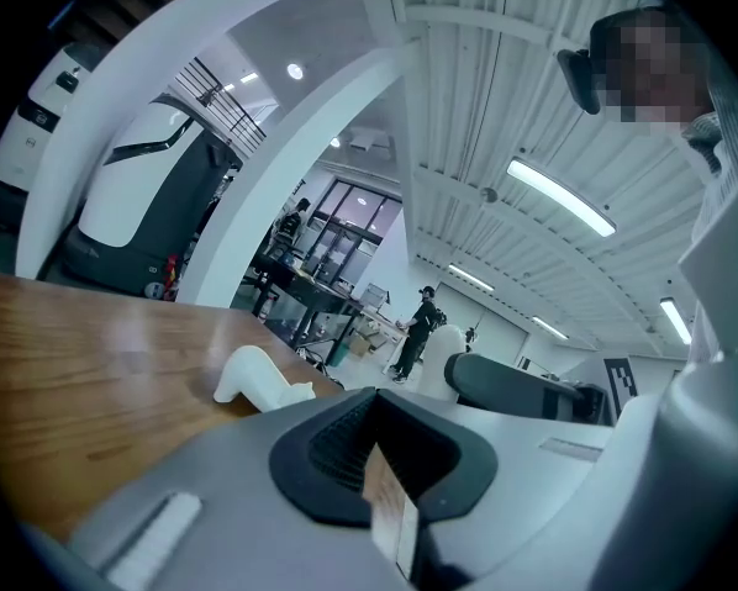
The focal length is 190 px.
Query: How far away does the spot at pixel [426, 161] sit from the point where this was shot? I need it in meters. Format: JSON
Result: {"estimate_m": 2.052}
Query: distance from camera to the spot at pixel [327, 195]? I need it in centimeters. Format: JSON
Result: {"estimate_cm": 615.1}
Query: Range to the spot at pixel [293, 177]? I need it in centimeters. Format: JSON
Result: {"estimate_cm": 84.1}
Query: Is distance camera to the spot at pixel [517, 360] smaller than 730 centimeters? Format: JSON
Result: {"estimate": true}
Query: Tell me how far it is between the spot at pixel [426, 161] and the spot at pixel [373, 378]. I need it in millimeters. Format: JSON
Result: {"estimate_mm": 3032}
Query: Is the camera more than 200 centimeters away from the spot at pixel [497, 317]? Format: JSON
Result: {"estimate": true}
